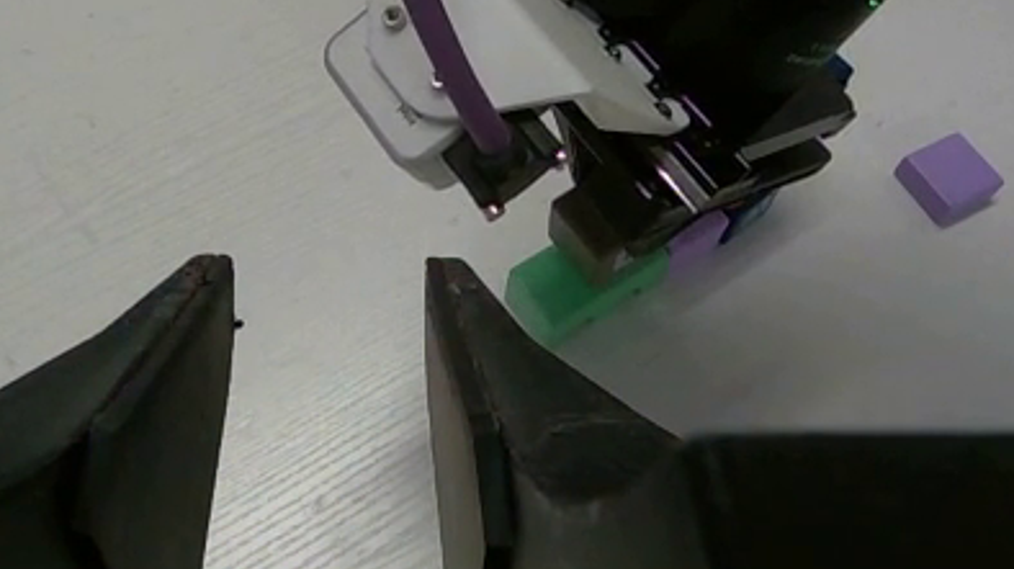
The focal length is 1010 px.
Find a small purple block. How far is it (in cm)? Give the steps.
Location: (950, 178)
Opposite edges: (924, 148), (976, 208)
Size in the image = sqrt((976 - 924)^2 + (208 - 148)^2) = 79 px
Physical size ≈ 3.3 cm
Depth = focal length * physical size / size in the image = 1010 * 3.3 / 79 = 42.2 cm
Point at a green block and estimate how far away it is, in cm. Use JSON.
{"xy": [554, 302], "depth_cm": 39.7}
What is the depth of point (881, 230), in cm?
43.7
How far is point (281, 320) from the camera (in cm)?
43.2
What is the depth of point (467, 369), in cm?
10.0
